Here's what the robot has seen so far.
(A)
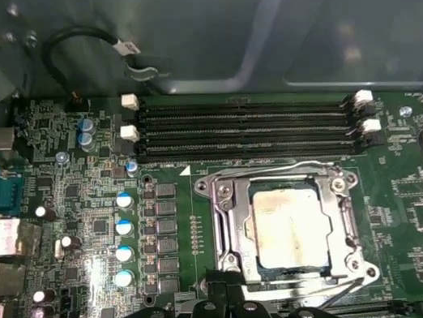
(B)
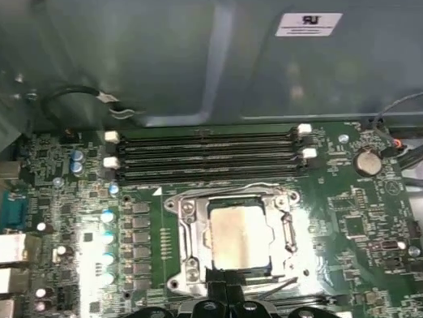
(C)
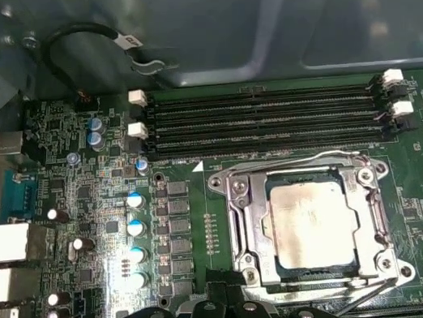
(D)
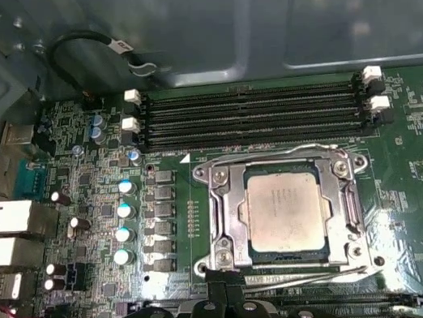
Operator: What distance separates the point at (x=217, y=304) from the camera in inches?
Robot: 4.6 inches
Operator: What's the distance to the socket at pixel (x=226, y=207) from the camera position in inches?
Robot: 7.3 inches
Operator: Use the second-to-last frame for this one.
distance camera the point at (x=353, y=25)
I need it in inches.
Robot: 6.5 inches
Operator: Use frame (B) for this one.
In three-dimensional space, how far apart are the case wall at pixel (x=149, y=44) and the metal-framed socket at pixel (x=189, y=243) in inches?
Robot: 5.3 inches
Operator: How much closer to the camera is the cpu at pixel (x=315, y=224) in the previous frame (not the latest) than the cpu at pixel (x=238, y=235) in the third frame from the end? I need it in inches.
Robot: 2.4 inches
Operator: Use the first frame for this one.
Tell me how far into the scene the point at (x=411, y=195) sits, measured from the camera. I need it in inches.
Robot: 8.1 inches
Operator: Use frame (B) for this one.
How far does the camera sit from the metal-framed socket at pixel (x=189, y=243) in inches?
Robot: 8.9 inches
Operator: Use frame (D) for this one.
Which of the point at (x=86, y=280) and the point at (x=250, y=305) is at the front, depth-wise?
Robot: the point at (x=250, y=305)
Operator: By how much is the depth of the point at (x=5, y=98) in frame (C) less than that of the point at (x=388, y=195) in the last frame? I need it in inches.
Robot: 1.5 inches
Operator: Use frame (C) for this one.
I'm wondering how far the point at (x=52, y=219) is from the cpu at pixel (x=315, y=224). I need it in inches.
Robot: 5.5 inches
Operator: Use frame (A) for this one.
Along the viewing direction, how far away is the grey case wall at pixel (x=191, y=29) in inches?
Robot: 6.5 inches
